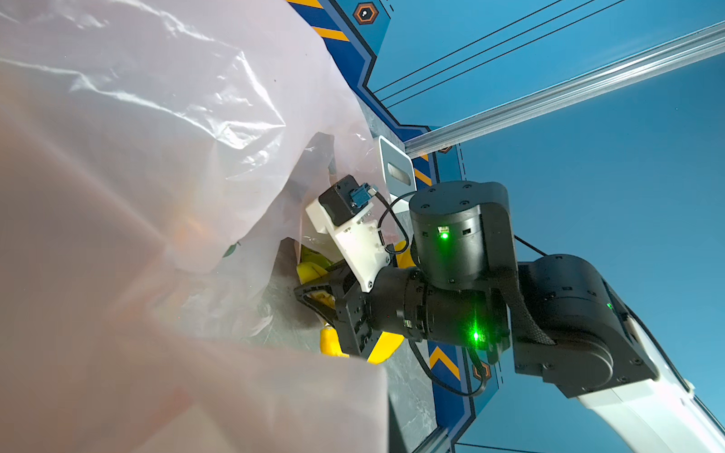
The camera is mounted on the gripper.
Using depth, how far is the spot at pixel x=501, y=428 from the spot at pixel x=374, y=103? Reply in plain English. Close to 798 mm.
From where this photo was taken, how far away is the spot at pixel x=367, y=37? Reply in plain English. Somewhere near 590 mm.
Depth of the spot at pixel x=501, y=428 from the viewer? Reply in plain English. The camera is 729 mm from the spot at pixel x=501, y=428.
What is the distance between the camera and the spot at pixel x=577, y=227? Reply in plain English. I'd estimate 714 mm.
